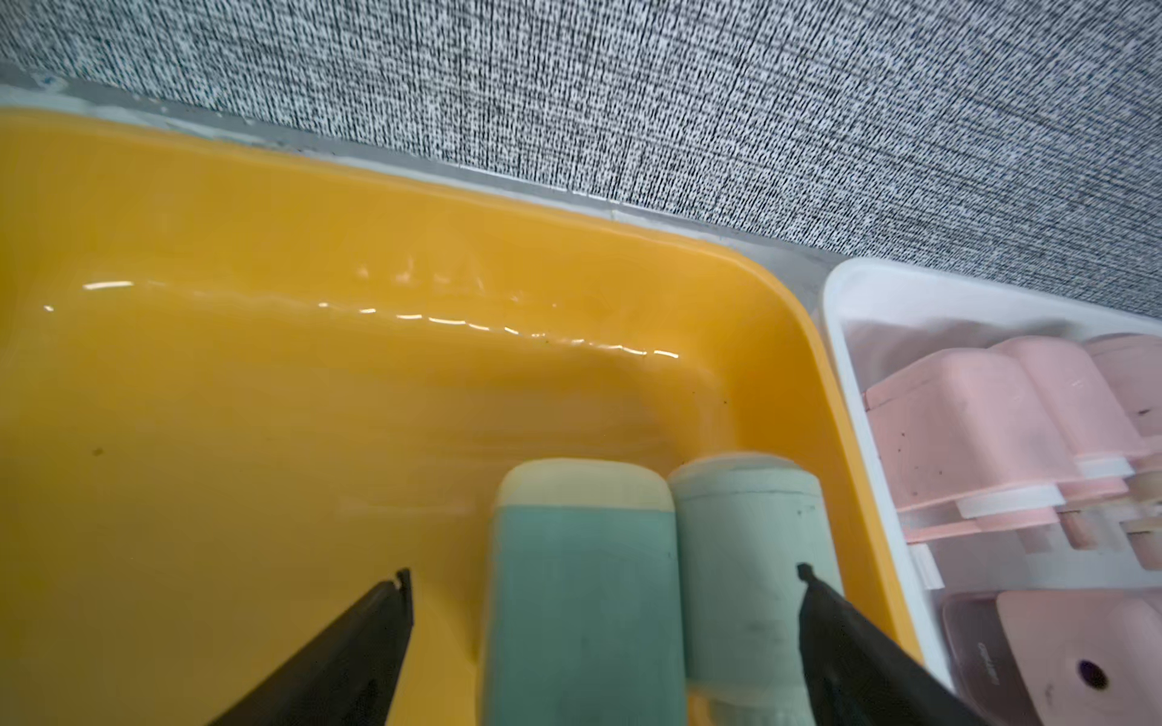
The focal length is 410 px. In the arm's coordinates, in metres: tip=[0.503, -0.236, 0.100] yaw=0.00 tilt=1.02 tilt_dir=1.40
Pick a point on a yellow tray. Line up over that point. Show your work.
Yellow tray: at (296, 341)
Going straight down, the gripper lands at: (583, 601)
Gap right in the picture ≈ -0.122 m
Gap up in the picture ≈ 0.103 m
Picture right, in the arm's axes = (cos(yaw), sin(yaw)) = (cos(0.00), sin(0.00)) = (1.000, 0.000)
Picture up, in the arm's axes = (-sin(yaw), cos(yaw)) = (0.000, 1.000)
Move = gap right · picture right + gap up · picture up = -0.122 · (1.000, 0.000) + 0.103 · (0.000, 1.000) = (-0.122, 0.103) m
Goal = tip + move = (0.503, -0.236) + (-0.122, 0.103) = (0.381, -0.133) m
Length of the move = √((-0.122)² + 0.103²) = 0.160 m
Lined up to begin with (within 0.02 m)? 0.160 ≥ 0.02, so no
